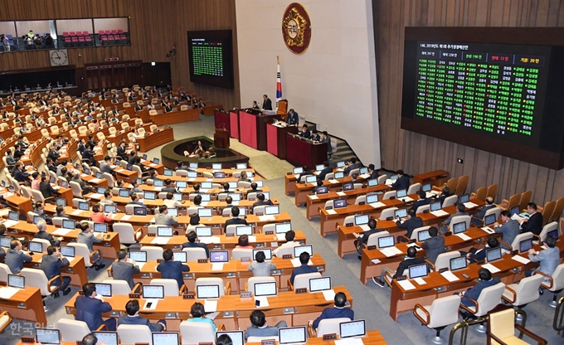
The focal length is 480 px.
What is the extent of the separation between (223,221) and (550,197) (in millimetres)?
8095

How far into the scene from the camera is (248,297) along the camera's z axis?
7809mm

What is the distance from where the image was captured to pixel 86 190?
13438 mm

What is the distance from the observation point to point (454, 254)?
8.80m

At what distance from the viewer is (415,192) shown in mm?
13180

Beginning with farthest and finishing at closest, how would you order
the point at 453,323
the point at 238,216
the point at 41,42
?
the point at 41,42 > the point at 238,216 > the point at 453,323

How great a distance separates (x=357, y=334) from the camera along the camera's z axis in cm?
668

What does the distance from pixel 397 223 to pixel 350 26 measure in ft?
28.6

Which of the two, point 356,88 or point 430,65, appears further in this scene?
point 356,88

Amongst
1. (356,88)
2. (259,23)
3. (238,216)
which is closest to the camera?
(238,216)

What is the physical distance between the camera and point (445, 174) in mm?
14961

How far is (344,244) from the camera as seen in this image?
10.8 metres

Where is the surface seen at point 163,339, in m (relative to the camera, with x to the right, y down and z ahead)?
(-1.58, 2.24, 6.50)

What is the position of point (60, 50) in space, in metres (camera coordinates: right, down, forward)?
(-13.67, -7.56, 29.98)

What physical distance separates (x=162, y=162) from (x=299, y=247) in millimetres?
11280

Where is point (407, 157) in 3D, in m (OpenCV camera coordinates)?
(4.28, -0.49, 16.52)

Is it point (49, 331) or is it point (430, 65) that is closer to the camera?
point (49, 331)

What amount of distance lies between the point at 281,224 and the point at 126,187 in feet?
19.5

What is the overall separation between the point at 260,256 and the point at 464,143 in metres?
7.95

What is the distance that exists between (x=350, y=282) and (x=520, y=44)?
710cm

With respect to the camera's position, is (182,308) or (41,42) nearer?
(182,308)

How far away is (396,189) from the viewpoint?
13695 millimetres

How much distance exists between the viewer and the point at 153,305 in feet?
24.9
